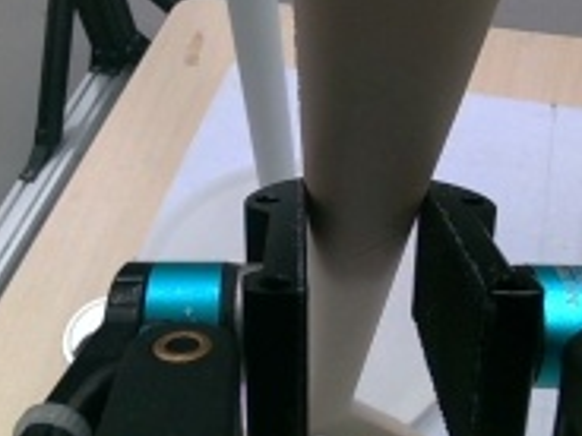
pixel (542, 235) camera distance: 44 centimetres
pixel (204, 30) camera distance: 62 centimetres
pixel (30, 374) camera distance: 42 centimetres
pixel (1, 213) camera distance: 129 centimetres
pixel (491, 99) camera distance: 51 centimetres
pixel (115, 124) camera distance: 55 centimetres
